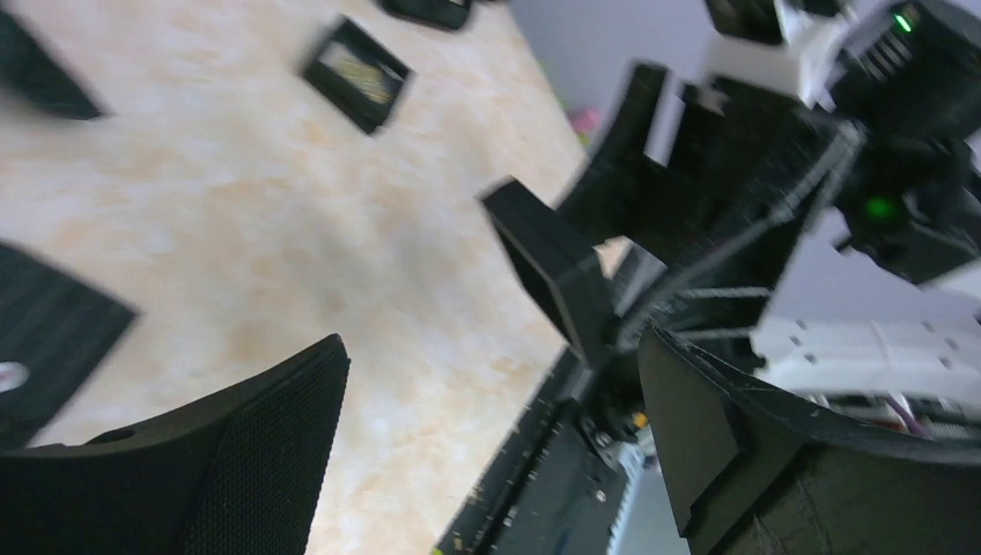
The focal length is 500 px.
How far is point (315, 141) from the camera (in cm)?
35.3
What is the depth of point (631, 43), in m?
0.689
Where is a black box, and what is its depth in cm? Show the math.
Location: (355, 72)
Edge pixels: (317, 42), (393, 105)
Size in pixels = √((393 - 317)² + (105 - 42)²) = 99 px
Actual size ≈ 7.1 cm
Distance = focal length × actual size / size in pixels = 500 × 7.1 / 99 = 35.9 cm
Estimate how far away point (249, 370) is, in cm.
27.0
